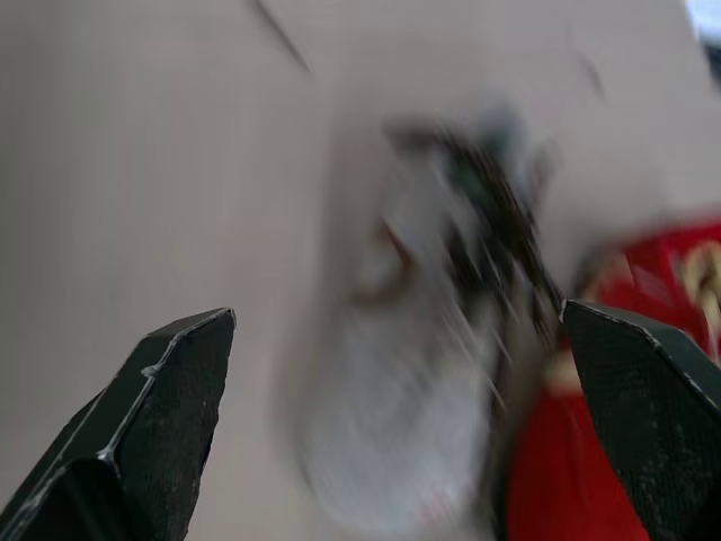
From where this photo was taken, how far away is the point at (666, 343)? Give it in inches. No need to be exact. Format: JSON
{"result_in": 3}

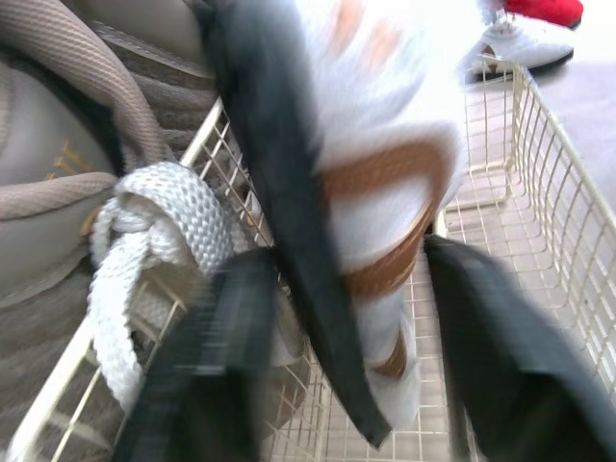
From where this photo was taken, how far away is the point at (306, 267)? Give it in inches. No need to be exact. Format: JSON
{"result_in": 3}

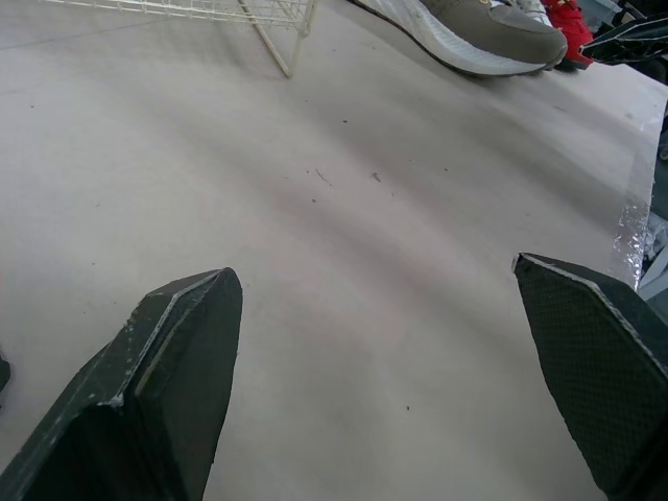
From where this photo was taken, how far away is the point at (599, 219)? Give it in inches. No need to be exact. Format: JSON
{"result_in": 11}

